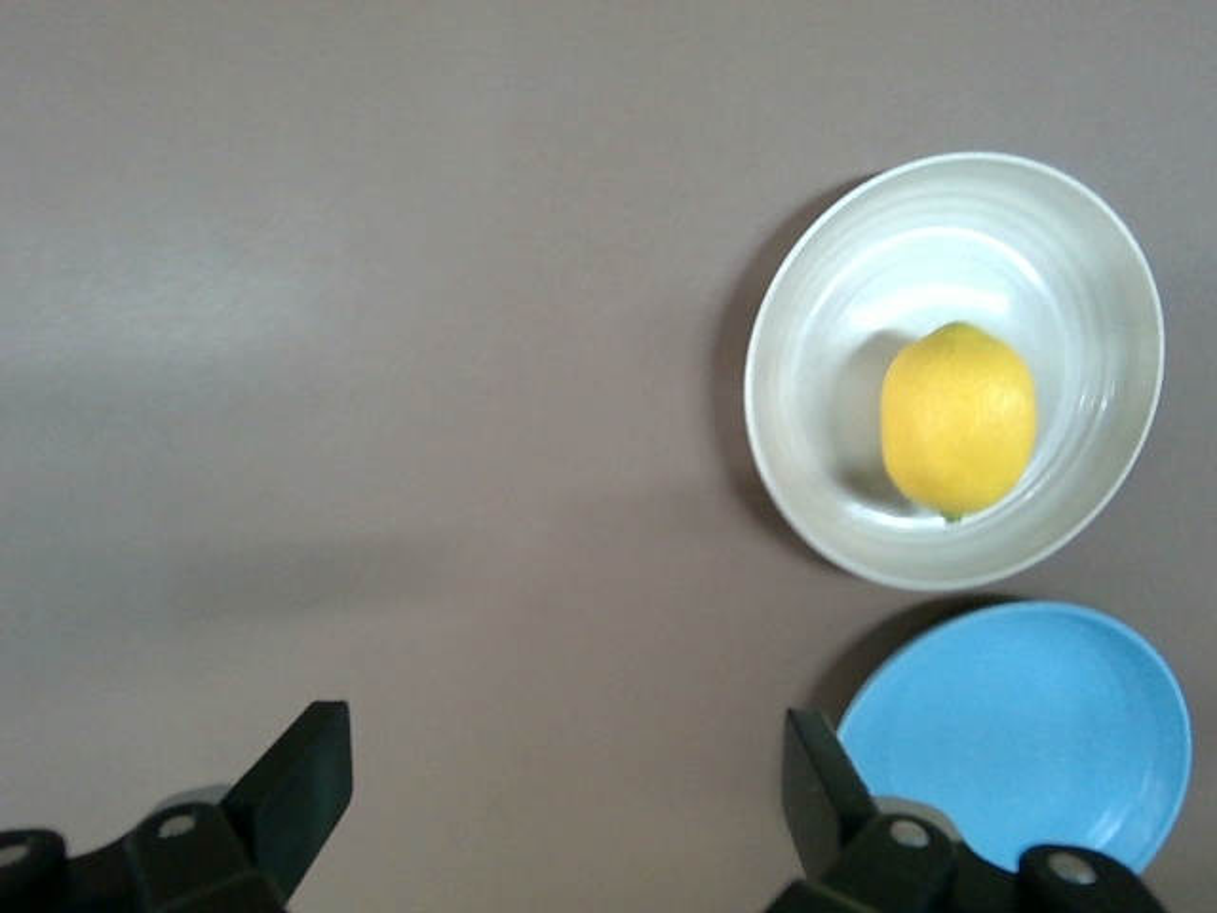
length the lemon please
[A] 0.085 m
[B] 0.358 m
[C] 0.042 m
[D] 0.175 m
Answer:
[A] 0.085 m
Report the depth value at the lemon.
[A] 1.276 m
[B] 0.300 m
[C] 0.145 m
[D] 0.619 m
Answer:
[B] 0.300 m
